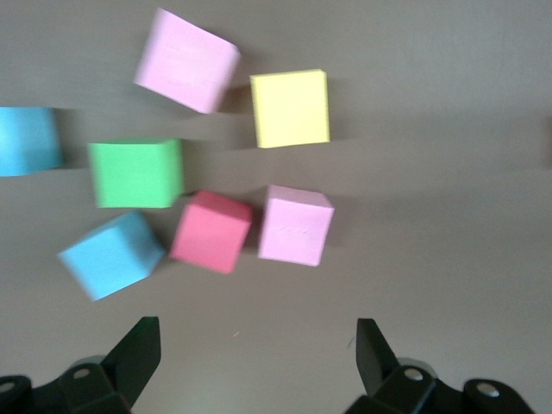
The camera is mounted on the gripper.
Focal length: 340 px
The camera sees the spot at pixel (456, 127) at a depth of 364 mm.
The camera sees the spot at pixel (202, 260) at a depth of 335 mm.
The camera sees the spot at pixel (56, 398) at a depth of 99 mm.
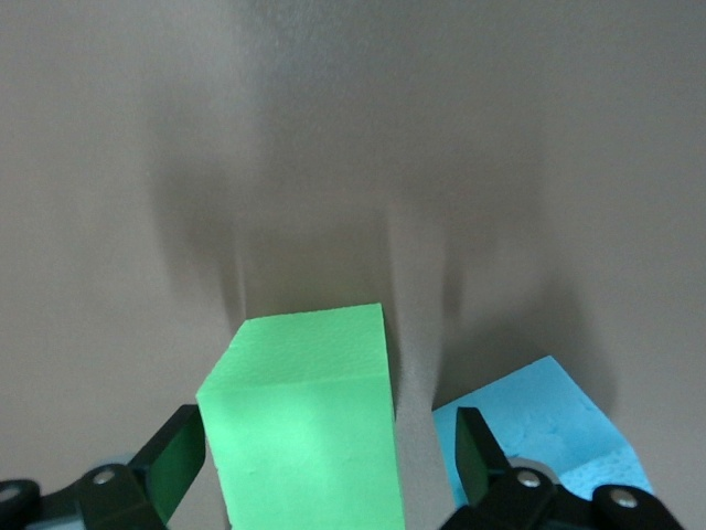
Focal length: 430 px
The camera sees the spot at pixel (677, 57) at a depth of 155 mm.
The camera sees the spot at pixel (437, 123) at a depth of 163 mm.
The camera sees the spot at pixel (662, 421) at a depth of 198 mm.
